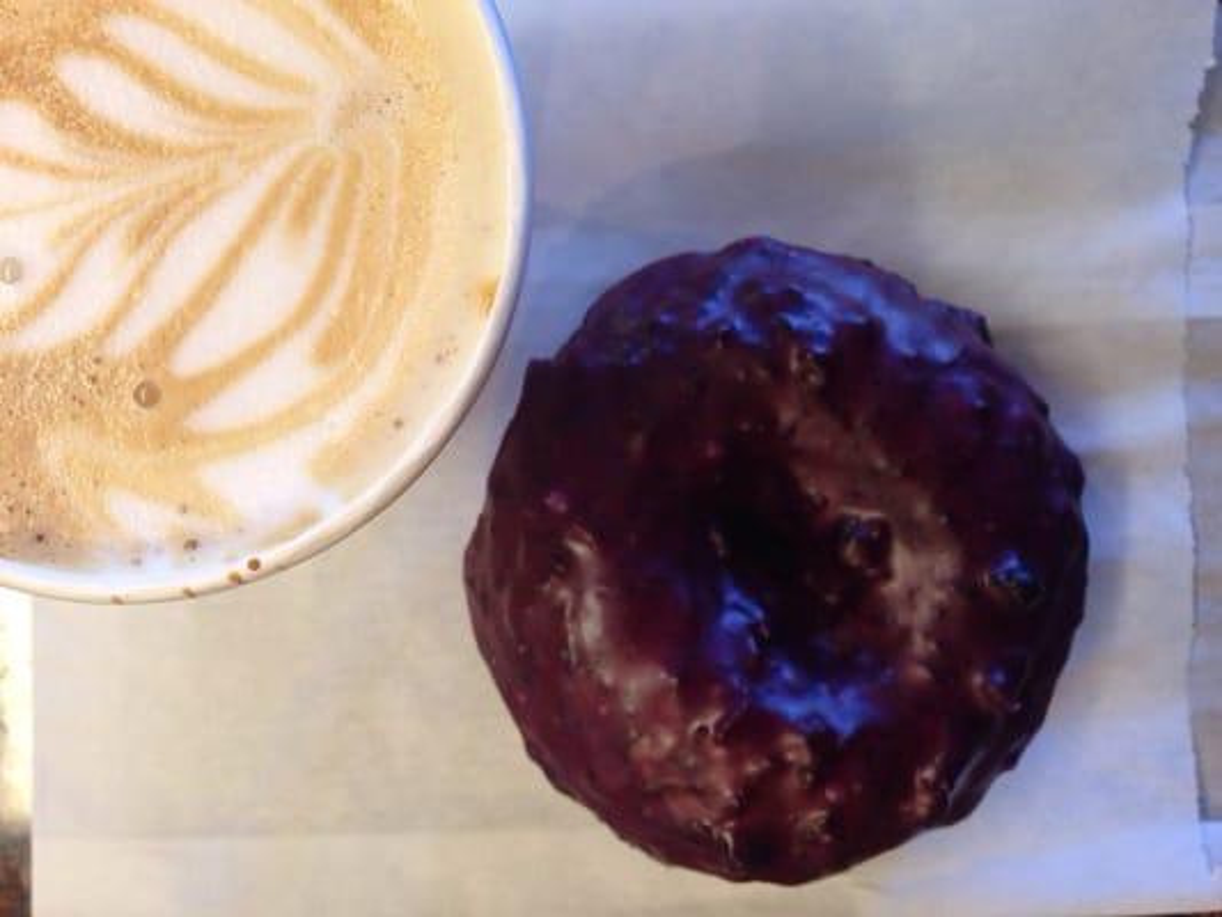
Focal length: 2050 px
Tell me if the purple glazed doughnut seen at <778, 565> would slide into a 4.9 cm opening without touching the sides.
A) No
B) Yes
A
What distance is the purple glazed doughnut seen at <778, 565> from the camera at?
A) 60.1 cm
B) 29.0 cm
B
